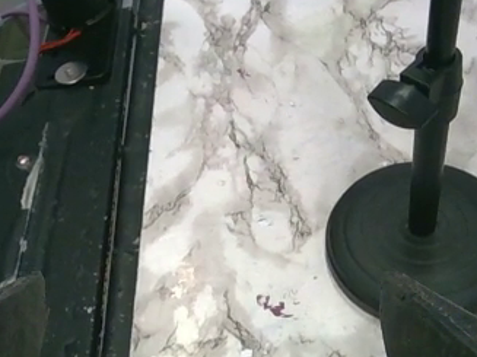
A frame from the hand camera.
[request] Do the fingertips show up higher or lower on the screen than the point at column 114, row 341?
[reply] higher
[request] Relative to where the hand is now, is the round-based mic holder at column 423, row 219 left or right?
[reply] right
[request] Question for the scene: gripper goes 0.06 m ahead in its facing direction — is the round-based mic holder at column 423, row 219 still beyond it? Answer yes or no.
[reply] yes
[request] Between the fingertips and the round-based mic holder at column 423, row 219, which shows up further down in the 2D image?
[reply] the fingertips
